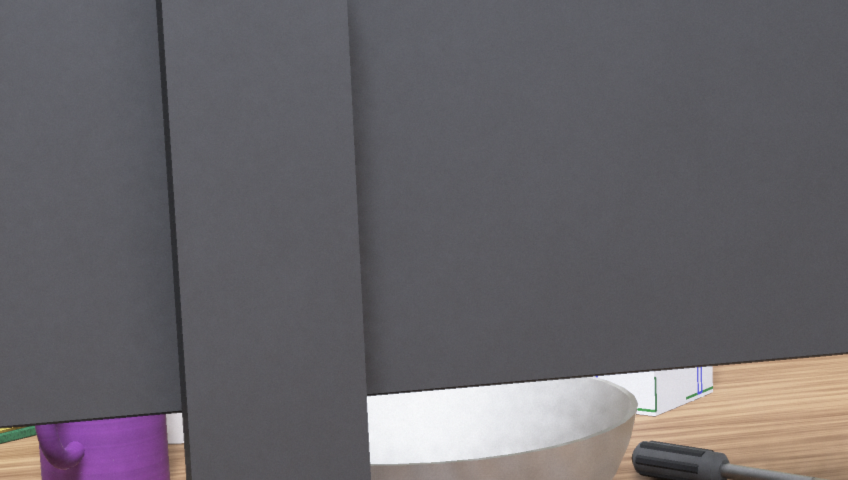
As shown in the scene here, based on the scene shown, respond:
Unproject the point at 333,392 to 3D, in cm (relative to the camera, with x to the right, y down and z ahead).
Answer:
(-2.8, 4.7, 64.7)

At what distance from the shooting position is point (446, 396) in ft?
3.369

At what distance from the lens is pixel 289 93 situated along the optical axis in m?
0.632

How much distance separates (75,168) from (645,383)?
23.36 inches

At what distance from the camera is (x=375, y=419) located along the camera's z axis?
1.023m

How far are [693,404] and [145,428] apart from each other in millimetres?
331

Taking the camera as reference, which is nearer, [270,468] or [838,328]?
[270,468]

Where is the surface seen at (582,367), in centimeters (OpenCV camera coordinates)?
(5.2, 4.2, 68.9)

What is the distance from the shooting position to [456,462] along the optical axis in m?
0.841

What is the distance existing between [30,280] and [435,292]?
127mm

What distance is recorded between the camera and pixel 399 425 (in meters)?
1.024

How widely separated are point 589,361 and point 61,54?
0.196 m

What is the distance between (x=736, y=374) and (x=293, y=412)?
0.681m

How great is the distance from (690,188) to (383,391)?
12.0 centimetres

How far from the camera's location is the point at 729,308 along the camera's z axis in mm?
696

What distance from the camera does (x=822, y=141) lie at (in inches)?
27.36

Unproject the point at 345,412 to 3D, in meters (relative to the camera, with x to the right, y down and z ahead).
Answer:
(-0.024, 0.053, 0.648)

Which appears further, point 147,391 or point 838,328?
point 838,328

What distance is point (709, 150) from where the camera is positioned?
68.8 cm

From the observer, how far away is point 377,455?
101.5 centimetres
